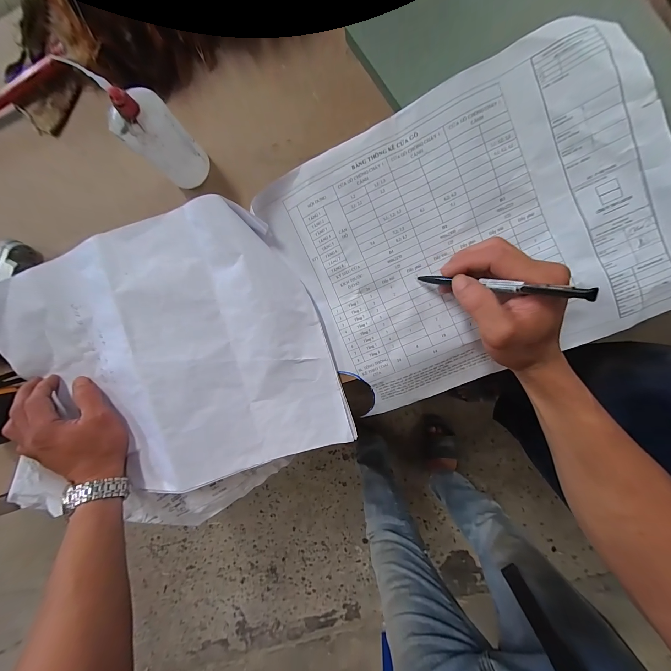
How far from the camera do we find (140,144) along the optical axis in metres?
0.260

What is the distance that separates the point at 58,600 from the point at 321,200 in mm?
445

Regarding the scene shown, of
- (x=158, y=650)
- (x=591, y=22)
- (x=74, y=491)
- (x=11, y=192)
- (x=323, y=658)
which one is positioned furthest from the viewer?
(x=158, y=650)

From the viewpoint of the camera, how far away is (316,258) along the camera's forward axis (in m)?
0.320

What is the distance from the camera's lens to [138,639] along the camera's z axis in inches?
51.48

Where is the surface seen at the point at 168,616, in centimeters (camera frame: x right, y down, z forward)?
(-76.4, 128.5, 129.4)

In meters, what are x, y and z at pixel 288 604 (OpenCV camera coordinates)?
(-0.203, 1.153, 1.215)

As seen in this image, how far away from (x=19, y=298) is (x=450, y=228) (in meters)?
0.505

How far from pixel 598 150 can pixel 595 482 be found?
30.7cm

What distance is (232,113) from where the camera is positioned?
13.12 inches

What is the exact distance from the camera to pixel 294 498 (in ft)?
3.866

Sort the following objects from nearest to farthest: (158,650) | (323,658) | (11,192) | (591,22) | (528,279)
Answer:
(528,279), (591,22), (11,192), (323,658), (158,650)

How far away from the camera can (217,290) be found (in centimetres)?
30.7

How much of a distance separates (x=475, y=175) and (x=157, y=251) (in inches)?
13.23

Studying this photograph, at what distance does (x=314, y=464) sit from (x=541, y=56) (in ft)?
3.995

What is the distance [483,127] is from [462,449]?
1.088 metres

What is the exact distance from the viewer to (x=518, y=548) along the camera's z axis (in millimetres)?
546

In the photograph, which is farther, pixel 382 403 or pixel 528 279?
pixel 382 403

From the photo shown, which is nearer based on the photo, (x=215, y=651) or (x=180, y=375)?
(x=180, y=375)

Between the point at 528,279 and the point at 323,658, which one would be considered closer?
the point at 528,279

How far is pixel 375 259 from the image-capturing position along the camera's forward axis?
31.0 centimetres

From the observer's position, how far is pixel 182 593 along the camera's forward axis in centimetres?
127.3

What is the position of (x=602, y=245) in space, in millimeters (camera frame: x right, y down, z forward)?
(264, -89, 280)
